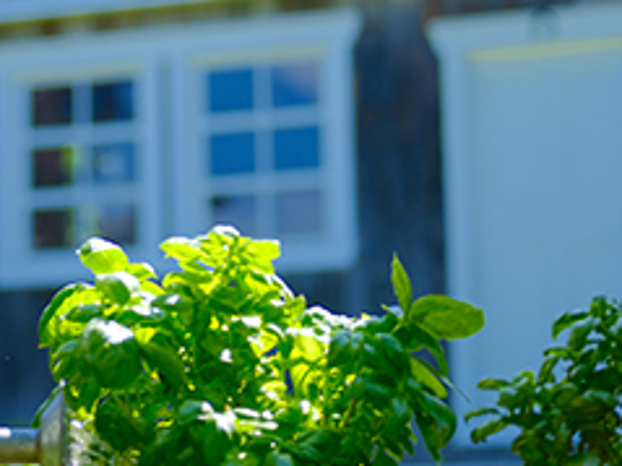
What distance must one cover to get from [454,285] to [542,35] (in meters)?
1.34

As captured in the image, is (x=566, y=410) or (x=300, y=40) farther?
(x=300, y=40)

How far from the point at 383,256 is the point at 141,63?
5.62 ft

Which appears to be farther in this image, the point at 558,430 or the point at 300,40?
the point at 300,40

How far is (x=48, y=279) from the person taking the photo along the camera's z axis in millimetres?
7822

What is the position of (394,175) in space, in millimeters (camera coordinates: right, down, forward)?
(433, -300, 7665)

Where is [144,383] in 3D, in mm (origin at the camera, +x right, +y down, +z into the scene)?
(-148, 135, 1275)

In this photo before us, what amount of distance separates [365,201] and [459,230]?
0.52 meters

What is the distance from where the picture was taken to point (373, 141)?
25.3 ft

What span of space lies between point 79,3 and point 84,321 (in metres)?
6.83

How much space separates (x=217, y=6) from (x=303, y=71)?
586 mm

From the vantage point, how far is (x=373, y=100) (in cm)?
773

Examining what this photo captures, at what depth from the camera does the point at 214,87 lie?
7908mm

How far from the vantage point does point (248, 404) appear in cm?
131

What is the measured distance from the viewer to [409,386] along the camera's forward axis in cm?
125

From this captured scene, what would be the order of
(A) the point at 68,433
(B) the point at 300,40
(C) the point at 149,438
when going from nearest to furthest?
(A) the point at 68,433, (C) the point at 149,438, (B) the point at 300,40

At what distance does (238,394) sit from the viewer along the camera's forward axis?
1307mm

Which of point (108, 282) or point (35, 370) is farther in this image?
point (35, 370)

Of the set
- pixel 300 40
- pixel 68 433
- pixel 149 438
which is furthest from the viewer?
pixel 300 40

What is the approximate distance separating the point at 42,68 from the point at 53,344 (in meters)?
6.91

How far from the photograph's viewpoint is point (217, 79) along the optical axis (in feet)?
26.0

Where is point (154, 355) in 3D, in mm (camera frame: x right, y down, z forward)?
(-133, 104, 1218)

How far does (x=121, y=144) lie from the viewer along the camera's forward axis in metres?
8.06
